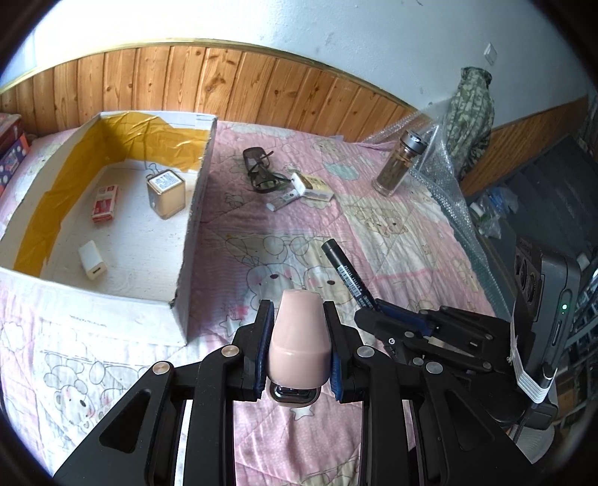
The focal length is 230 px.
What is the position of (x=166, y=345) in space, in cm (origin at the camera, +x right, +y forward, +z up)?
(-14.0, 20.6, -10.5)

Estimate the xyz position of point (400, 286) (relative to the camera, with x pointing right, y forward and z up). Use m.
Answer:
(0.187, 0.378, -0.069)

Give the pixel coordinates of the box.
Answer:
[198,209]

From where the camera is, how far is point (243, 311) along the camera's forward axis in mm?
263

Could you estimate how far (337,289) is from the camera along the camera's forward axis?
1.080 ft

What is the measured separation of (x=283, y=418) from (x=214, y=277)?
0.188 meters

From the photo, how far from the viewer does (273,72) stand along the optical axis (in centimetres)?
47.2

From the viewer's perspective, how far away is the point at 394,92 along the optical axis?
1.968 ft

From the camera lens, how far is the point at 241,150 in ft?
1.549

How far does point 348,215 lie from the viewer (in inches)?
17.71

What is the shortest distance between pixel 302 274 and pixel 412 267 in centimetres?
24.6

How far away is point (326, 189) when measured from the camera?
0.436 meters

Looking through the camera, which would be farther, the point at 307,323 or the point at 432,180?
the point at 432,180

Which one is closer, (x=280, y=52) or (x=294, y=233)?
(x=294, y=233)

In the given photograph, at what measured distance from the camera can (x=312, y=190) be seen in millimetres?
414

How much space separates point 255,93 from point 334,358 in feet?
2.093

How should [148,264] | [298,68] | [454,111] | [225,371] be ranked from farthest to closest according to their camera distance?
1. [454,111]
2. [298,68]
3. [148,264]
4. [225,371]

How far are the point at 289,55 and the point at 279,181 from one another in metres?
0.376

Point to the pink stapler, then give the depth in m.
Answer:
[299, 337], 0.083 m
